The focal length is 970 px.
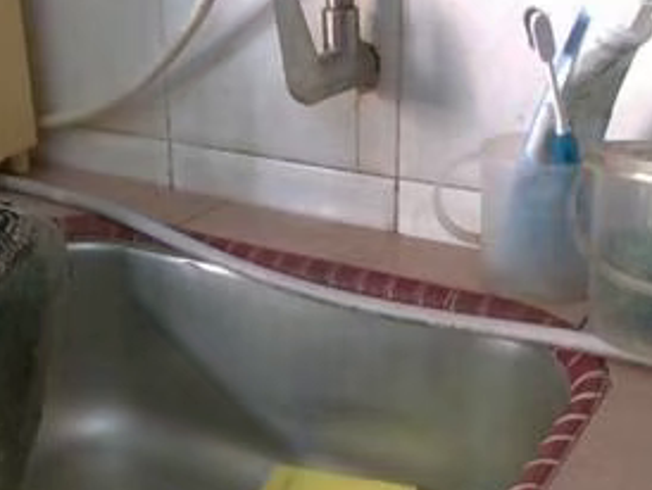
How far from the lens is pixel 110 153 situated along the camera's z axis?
2.409ft

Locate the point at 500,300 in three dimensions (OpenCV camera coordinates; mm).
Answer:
(93, 30, 523)

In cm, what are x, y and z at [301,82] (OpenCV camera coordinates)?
(-1.5, -9.3, 54.5)

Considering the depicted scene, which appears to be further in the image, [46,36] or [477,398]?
[46,36]

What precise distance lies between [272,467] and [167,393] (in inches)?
3.54

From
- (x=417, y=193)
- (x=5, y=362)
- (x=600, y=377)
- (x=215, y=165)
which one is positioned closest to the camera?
(x=5, y=362)

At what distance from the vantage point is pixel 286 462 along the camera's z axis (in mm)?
618

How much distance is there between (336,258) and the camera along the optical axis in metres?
0.588

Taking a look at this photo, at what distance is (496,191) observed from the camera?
0.516m

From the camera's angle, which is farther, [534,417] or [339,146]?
[339,146]

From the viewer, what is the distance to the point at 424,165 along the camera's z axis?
1.971ft

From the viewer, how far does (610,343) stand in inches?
17.84

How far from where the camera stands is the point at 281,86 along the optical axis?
0.637 m

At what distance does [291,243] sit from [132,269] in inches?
4.36

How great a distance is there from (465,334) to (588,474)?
14.4cm

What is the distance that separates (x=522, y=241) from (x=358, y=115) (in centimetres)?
15.4

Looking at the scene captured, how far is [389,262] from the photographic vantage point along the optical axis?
581 mm

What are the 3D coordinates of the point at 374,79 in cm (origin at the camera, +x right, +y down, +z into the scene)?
(2.9, -10.2, 59.4)

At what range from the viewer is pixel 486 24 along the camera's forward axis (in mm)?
551

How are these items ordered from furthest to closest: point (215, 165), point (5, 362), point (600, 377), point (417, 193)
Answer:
point (215, 165), point (417, 193), point (600, 377), point (5, 362)

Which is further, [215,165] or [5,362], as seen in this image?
[215,165]

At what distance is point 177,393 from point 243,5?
263mm

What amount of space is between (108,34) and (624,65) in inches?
15.47
